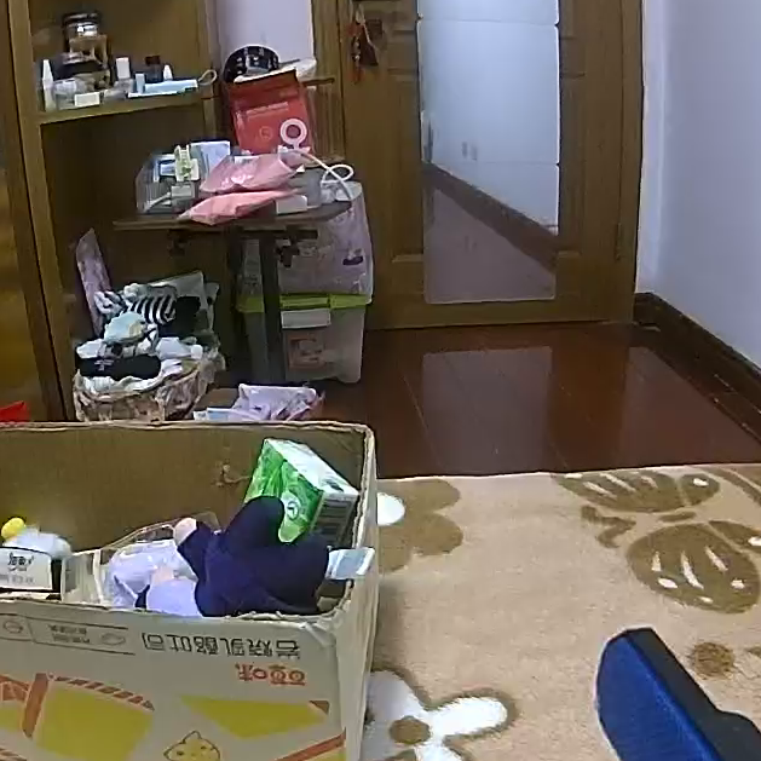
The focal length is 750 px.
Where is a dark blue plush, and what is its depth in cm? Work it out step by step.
Location: (243, 569)
Endpoints: (253, 500), (257, 613)
Span in pixels = √((257 - 253)² + (613 - 500)²) = 113 px
Physical span ≈ 3.9 cm
Distance from the camera = focal length · physical span / span in pixels = 750 · 3.9 / 113 = 25.9 cm
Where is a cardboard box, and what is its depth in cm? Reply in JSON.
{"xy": [243, 705], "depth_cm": 25.9}
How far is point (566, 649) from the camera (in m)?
0.344
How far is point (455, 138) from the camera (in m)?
1.886
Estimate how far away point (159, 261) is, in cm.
159.4
